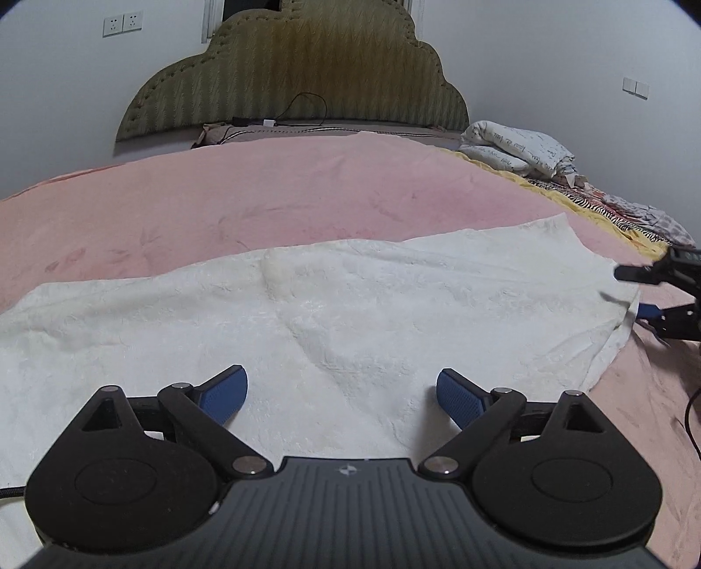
Prompt: Which is farther out, pixel (87, 234) or pixel (210, 108)?
Response: pixel (210, 108)

Prompt: checking depth order, pixel (401, 108) or pixel (339, 84) nearer the camera?
Response: pixel (339, 84)

Prompt: What's the front-to-back distance from pixel (585, 284) to pixel (159, 76), relative to the camera, in cm? Digits only.
Response: 64.5

Prompt: Depth reading at pixel (353, 31), in cm? Digits only.
Response: 119.4

Prompt: Could you work out the distance between pixel (585, 284) and pixel (353, 31), in cm? Digits only.
Response: 157.1

